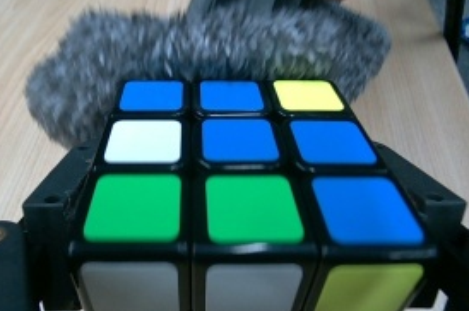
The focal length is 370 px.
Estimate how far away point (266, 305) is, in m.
0.069
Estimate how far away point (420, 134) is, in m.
0.228
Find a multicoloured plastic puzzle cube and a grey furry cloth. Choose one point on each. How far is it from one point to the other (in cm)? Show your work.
Multicoloured plastic puzzle cube: at (259, 252), depth ≈ 6.1 cm
Grey furry cloth: at (134, 40), depth ≈ 11.5 cm
Gap across the image ≈ 6.2 cm
Depth gap = 11.5 - 6.1 = 5.4 cm
Total distance = √(gap across the image² + depth gap²) = √(6.2² + 5.4²) = 8.2 cm
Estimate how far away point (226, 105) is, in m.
0.091
